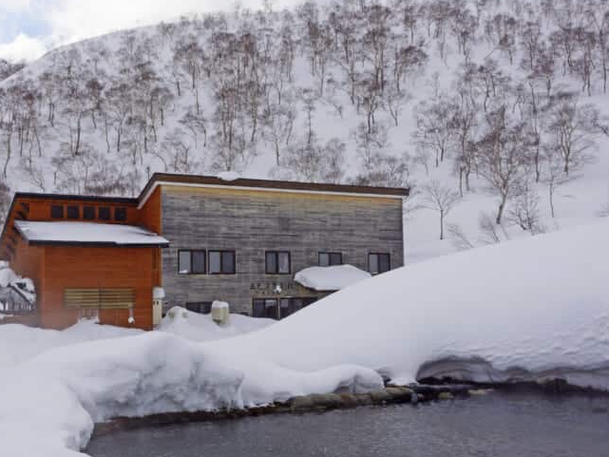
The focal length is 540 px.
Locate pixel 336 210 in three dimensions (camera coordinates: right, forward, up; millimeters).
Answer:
(1634, 28033, 934)

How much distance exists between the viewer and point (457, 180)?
2133 inches

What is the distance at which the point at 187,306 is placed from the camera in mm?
24294

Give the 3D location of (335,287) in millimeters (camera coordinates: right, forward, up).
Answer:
(1473, 25933, -2833)

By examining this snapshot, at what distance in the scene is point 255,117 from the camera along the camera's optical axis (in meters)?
68.2

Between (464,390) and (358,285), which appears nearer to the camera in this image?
(464,390)

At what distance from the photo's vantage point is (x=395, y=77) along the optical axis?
7666cm

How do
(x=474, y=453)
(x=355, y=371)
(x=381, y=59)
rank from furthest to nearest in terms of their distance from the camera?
(x=381, y=59) > (x=355, y=371) > (x=474, y=453)

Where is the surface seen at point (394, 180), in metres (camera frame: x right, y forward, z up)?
(8.75, 53.49, 4.74)

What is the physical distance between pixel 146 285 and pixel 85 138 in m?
50.7

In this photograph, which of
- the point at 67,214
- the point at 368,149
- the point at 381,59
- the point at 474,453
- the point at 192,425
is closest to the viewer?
the point at 474,453

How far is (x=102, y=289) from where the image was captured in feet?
70.9

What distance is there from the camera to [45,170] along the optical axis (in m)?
58.7

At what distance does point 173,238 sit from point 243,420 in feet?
43.7

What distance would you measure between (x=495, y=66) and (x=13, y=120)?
62359 millimetres

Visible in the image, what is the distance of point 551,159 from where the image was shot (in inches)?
2073

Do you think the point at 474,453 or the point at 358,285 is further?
the point at 358,285

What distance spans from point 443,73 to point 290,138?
2612cm

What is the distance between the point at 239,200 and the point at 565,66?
62.7 m

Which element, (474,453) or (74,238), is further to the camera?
(74,238)

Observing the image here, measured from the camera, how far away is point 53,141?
6493cm

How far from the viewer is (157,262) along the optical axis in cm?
2418

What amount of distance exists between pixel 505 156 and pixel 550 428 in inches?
1771
